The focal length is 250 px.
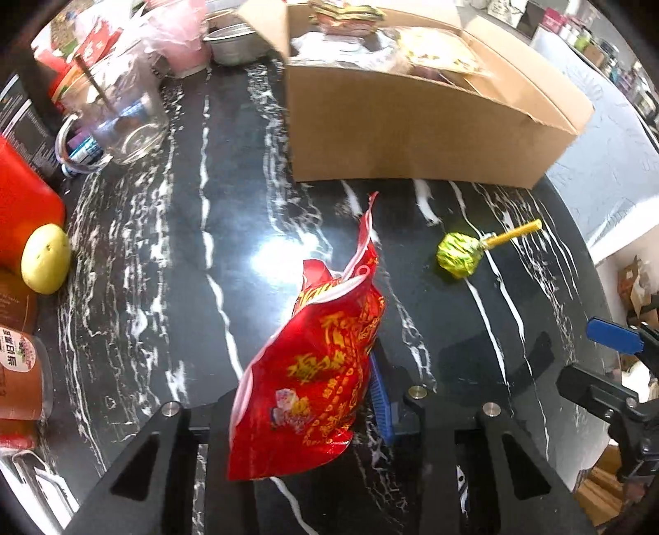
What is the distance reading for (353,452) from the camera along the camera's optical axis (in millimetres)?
111

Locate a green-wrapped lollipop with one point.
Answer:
(461, 253)

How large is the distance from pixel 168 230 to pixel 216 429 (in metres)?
0.14

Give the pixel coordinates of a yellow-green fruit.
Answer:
(45, 259)

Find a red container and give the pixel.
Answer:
(21, 193)

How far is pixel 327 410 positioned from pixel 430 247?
0.395ft

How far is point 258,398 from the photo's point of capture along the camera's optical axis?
0.06 meters

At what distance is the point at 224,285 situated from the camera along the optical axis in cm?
13.8

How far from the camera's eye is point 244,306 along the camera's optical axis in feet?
0.44

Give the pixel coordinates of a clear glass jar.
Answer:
(118,111)

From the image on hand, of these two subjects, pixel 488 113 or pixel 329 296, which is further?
pixel 488 113

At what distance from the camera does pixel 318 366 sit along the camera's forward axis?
0.231 ft

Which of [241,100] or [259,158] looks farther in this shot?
[241,100]

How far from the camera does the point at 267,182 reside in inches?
6.40

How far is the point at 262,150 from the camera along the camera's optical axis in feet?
0.57

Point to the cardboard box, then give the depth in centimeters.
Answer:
(412,128), 11.9 centimeters

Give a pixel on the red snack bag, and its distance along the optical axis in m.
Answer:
(313, 371), 0.070 m

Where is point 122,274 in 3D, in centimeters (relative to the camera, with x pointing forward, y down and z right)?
(13.5, -0.3, -14.5)

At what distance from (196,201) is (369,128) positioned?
0.407ft

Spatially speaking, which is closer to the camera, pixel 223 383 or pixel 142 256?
pixel 223 383

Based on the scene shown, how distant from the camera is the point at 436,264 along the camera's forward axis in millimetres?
149

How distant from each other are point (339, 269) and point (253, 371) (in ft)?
0.30

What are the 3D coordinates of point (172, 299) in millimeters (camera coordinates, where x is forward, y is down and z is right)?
(133, 13, -95)
